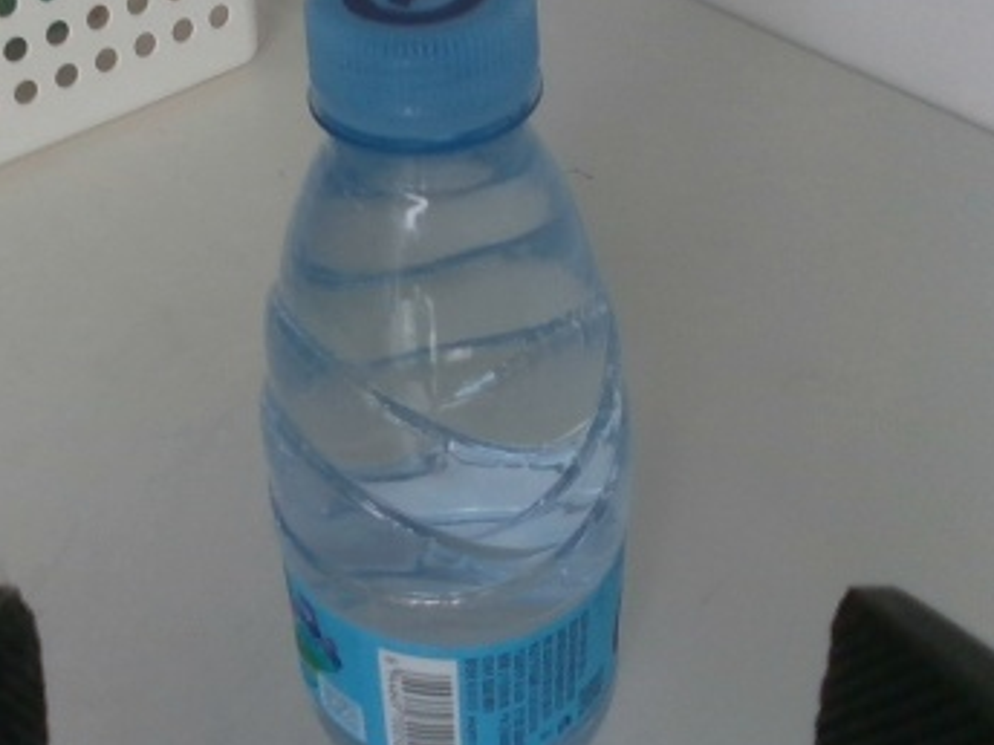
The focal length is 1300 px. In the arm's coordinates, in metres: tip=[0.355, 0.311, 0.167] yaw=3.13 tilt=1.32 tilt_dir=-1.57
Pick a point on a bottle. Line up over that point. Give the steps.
Bottle: at (446, 425)
Going straight down, the gripper lands: below the picture
Offset right in the picture ≈ 0.004 m
Offset up in the picture ≈ 0.075 m
Picture right, in the arm's axes = (cos(yaw), sin(yaw)) = (cos(3.13), sin(3.13)) = (-1.000, 0.012)
Picture up, in the arm's axes = (-sin(yaw), cos(yaw)) = (-0.012, -1.000)
Move = offset right · picture right + offset up · picture up = 0.004 · (-1.000, 0.012) + 0.075 · (-0.012, -1.000) = (-0.005, -0.075) m
Goal = tip + move = (0.355, 0.311) + (-0.005, -0.075) = (0.350, 0.236) m
Length of the move = √((-0.005)² + (-0.075)²) = 0.075 m
Lined up to begin with (within 0.02 m)? 0.075 ≥ 0.02, so no
